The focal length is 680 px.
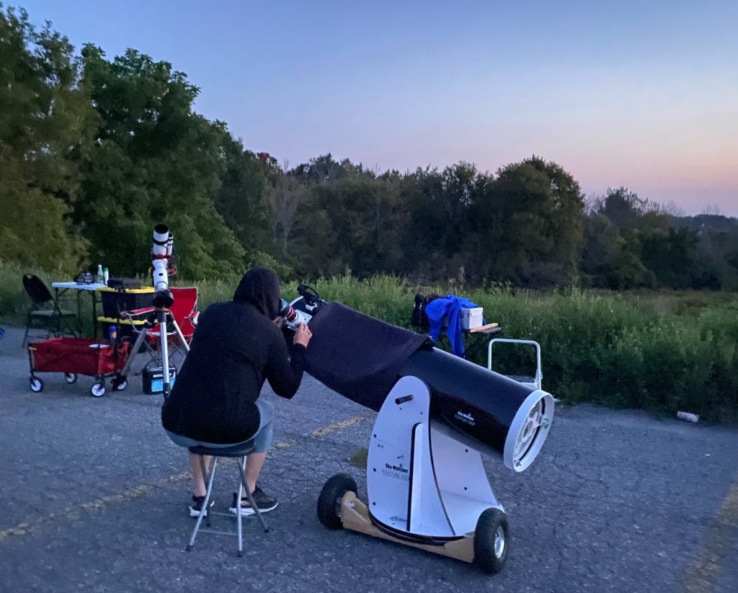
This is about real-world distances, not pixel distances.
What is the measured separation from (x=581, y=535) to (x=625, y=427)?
2612 millimetres

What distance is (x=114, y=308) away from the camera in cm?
951

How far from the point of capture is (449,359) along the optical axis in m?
3.46

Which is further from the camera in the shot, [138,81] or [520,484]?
[138,81]

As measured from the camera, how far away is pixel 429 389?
10.9 ft

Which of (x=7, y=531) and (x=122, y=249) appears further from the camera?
(x=122, y=249)

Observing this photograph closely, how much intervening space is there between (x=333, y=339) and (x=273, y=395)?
3.86 m

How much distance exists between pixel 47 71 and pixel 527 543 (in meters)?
25.9

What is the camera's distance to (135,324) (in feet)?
29.7

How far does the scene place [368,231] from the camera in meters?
35.1

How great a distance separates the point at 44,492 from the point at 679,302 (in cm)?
1051

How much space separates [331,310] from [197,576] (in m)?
1.47

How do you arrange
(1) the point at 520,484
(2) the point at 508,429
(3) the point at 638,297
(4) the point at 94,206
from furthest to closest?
(4) the point at 94,206, (3) the point at 638,297, (1) the point at 520,484, (2) the point at 508,429

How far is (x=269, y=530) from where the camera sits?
374 cm

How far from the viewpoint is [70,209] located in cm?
2547

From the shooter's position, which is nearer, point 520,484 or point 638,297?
point 520,484

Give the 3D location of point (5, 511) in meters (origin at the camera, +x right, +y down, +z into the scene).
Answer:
(-2.09, 1.24, 3.93)

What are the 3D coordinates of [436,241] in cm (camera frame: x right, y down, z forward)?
(340, -276, 3444)

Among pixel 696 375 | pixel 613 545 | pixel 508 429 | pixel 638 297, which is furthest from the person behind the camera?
pixel 638 297

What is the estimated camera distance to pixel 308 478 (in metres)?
4.62

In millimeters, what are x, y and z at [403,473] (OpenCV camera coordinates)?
(175, 903, 3492)

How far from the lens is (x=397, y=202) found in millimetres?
35375

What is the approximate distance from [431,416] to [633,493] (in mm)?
1910
